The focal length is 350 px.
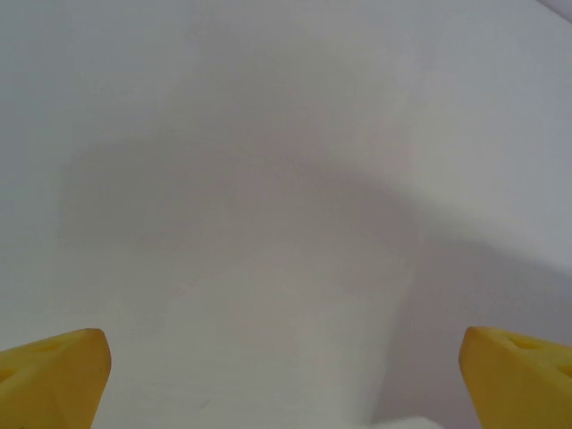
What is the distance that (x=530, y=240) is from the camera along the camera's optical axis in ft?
0.688

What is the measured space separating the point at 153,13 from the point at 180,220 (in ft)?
0.301

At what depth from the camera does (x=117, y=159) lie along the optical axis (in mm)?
138

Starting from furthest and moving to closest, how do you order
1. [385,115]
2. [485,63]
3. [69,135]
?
[485,63]
[385,115]
[69,135]

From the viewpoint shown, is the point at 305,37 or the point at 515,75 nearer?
the point at 305,37

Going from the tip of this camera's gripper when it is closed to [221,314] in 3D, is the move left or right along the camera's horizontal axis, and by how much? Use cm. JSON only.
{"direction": "left", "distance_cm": 2.7}

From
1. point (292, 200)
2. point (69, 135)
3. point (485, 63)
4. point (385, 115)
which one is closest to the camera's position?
point (69, 135)

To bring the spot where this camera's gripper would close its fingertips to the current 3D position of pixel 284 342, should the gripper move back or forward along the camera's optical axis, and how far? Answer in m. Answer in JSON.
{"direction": "forward", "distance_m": 0.056}

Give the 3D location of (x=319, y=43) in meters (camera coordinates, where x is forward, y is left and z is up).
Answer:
(0.179, -0.019, 0.088)

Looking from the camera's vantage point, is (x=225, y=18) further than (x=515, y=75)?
No

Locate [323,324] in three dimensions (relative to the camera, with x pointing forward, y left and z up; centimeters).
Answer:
(15.7, -1.9, -4.9)

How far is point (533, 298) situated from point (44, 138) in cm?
25.9

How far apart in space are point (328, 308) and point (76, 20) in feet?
0.528

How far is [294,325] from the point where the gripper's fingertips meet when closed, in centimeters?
6.1

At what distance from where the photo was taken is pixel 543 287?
0.208m

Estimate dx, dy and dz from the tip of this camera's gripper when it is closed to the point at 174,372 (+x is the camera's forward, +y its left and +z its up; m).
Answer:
(0.040, 0.043, -0.026)

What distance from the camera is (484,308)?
190 millimetres

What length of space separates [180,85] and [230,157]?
0.038 m

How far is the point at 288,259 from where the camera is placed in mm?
156

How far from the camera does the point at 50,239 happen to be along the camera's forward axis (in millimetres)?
126

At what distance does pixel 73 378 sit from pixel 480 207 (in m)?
0.206

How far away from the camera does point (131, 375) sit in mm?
128

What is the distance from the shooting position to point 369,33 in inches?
7.54

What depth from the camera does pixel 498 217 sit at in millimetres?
203

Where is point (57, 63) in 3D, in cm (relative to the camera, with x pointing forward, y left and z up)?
(13.6, 8.8, 5.9)

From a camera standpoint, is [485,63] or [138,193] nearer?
[138,193]

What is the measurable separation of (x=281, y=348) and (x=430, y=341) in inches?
3.11
